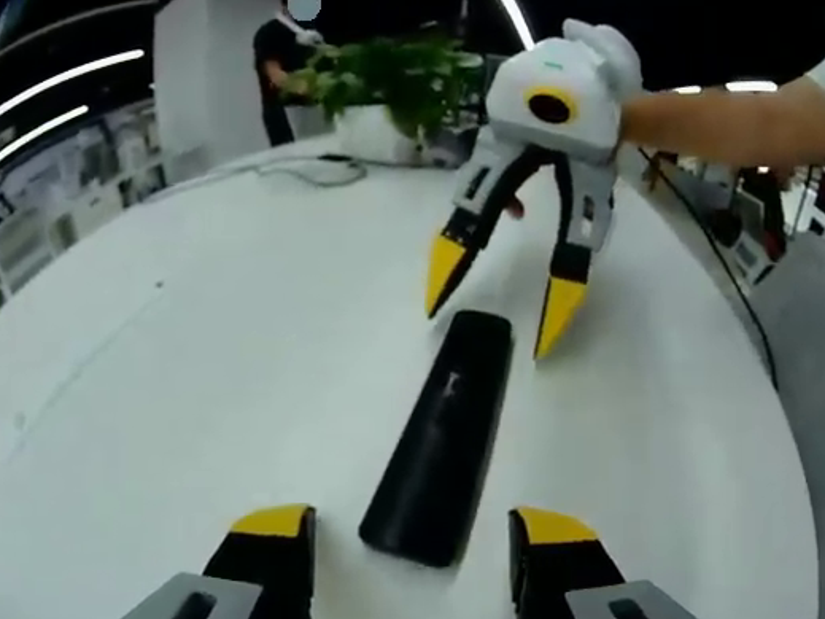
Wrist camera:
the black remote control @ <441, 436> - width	4.2 centimeters
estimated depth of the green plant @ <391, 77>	44.6 centimeters
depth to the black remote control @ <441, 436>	14.8 centimeters
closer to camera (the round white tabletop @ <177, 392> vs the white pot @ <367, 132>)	the round white tabletop
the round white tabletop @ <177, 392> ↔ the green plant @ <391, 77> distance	56.6 centimeters
